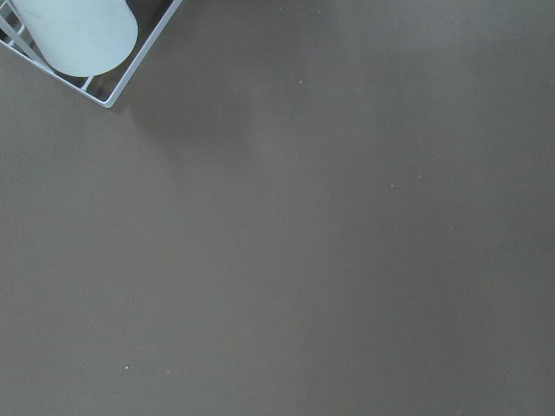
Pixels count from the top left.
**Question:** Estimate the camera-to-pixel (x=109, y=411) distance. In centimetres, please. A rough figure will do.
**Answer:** roughly 40 cm

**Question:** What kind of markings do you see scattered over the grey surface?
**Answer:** Tiny pale specks

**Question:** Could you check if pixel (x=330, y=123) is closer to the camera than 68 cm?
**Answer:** yes

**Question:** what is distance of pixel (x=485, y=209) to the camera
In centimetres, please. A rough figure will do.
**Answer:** roughly 46 cm

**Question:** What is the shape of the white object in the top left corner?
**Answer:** Roughly cylindrical, with a rounded end

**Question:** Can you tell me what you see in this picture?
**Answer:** I see a mostly empty dark grey surface, with part of a light-coloured wire rack or basket holding a white, cup-like object in the top left corner.

